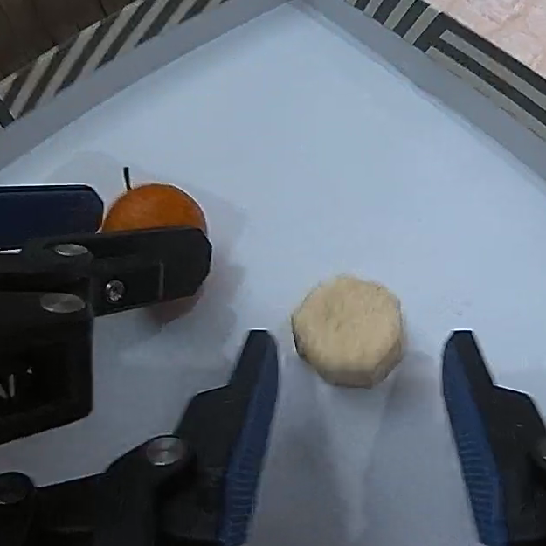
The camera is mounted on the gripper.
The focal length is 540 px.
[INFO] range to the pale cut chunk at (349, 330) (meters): 0.129
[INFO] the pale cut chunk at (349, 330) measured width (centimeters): 2.7
